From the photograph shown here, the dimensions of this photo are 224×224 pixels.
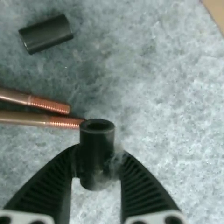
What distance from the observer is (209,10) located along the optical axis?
0.591 feet

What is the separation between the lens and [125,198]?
0.09 metres

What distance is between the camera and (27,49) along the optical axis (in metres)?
0.14

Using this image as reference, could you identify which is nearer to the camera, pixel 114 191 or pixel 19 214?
pixel 19 214

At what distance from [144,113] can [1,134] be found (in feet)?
0.35

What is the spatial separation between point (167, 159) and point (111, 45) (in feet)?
0.33

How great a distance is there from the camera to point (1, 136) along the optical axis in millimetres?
146

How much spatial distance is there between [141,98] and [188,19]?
79 millimetres

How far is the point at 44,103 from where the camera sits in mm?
145

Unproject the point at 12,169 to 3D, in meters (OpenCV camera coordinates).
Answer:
(-0.071, 0.041, 0.148)

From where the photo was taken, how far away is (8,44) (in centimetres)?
14.8

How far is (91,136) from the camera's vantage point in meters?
0.10

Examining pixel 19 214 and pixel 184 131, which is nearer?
pixel 19 214

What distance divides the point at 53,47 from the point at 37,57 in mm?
14

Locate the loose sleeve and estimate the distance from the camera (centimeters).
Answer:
(45, 34), 14.0 centimeters

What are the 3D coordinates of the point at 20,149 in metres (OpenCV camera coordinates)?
(-0.065, 0.026, 0.149)

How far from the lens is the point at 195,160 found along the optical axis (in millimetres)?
177
